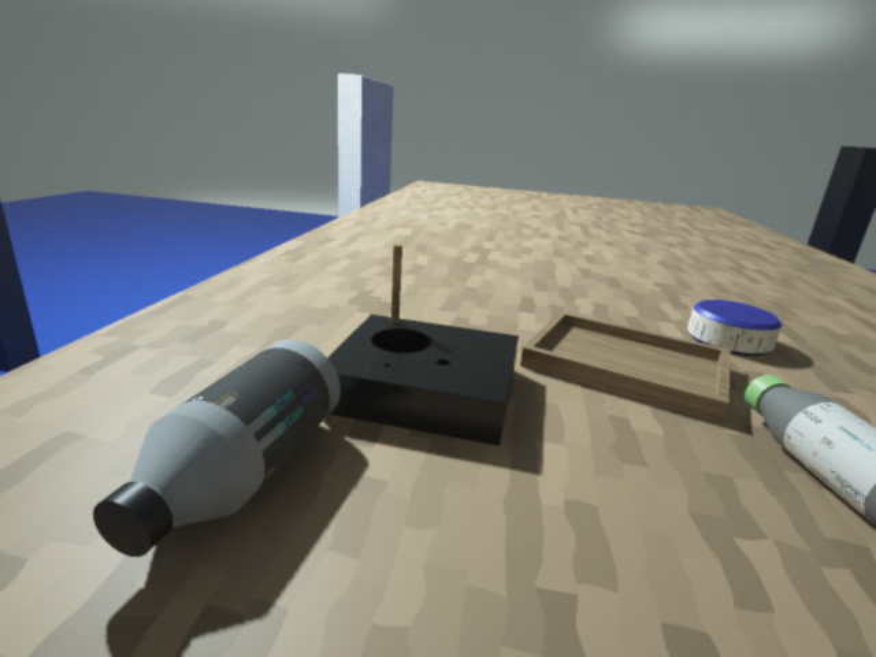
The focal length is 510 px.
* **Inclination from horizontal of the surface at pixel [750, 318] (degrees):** 1
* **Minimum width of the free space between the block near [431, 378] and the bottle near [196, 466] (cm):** 1.2
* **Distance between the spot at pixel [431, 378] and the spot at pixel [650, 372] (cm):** 21.7
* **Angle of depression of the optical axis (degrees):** 22
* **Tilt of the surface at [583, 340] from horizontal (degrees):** 0
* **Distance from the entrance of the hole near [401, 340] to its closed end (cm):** 2.1
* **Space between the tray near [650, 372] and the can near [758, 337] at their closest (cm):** 4.0
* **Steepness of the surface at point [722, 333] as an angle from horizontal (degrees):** 90
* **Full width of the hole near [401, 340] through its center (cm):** 5.0
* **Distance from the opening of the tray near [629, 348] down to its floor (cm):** 1.2
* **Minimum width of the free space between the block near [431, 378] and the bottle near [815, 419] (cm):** 18.0
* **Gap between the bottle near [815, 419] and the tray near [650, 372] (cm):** 1.1
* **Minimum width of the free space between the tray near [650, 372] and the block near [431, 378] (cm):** 1.2
